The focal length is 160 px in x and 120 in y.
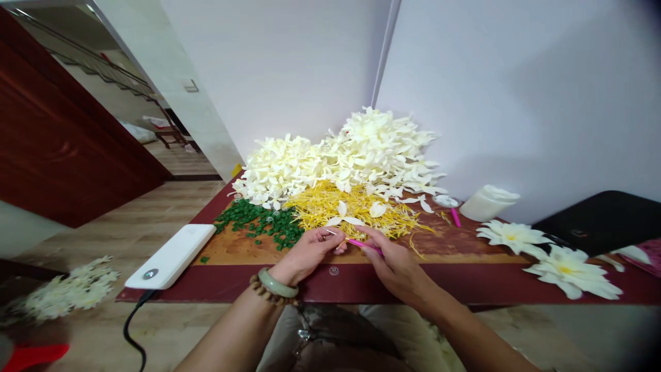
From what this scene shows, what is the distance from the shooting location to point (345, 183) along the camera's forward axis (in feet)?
1.42

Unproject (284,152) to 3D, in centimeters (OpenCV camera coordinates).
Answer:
(-11.1, -12.4, 46.2)

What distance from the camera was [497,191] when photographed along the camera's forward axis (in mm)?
348

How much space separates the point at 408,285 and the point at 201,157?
437.9cm

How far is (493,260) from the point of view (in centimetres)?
29.8

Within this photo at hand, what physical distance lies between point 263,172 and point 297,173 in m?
0.10

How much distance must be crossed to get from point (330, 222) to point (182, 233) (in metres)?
0.32

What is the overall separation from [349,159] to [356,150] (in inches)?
2.37

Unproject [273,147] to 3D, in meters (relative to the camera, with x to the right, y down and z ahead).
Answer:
(-0.141, -0.144, 0.462)

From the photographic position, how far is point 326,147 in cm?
50.1

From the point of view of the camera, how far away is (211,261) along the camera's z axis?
12.49 inches

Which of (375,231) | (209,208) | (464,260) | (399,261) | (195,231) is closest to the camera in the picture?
(399,261)

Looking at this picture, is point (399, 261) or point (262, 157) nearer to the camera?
point (399, 261)

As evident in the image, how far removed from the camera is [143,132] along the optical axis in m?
3.64

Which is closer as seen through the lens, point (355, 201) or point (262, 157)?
point (355, 201)

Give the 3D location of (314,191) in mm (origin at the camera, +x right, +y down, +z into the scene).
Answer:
(-22, 18, 410)

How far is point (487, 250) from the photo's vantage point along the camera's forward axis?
0.32 meters

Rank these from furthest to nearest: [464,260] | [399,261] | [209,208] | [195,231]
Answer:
1. [209,208]
2. [195,231]
3. [464,260]
4. [399,261]

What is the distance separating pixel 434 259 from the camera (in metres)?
0.30

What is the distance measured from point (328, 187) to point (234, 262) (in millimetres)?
303

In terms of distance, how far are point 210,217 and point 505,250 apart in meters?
0.67

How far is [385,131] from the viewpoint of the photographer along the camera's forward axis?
40.8 centimetres
